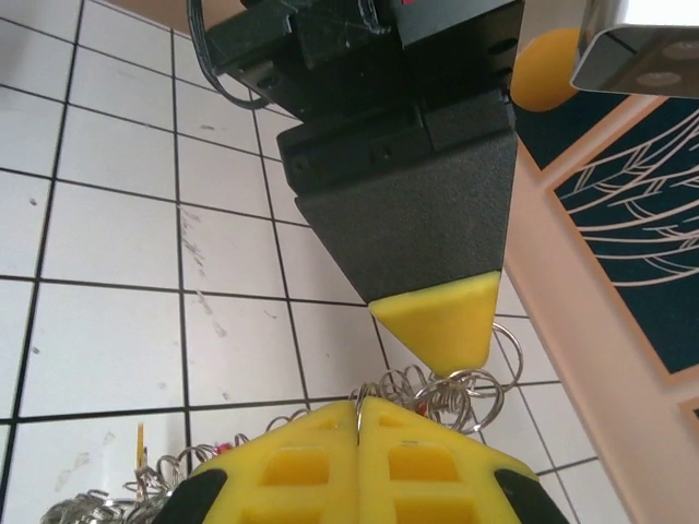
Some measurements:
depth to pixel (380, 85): 4.0in.
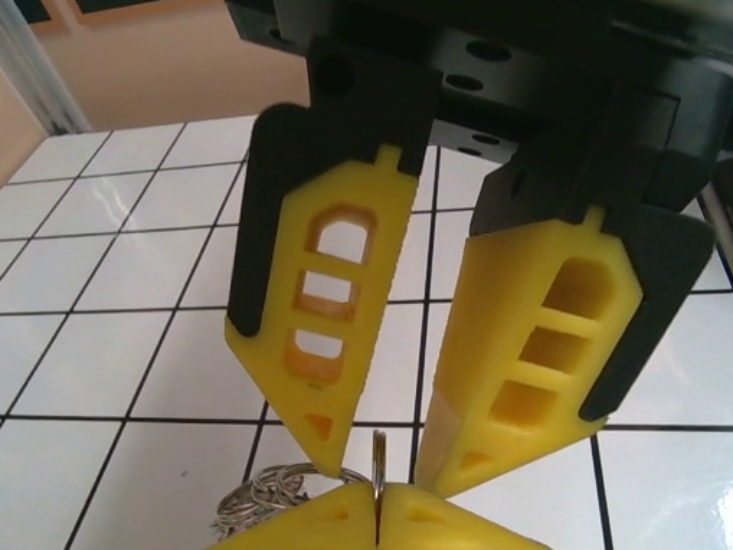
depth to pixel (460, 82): 4.0in.
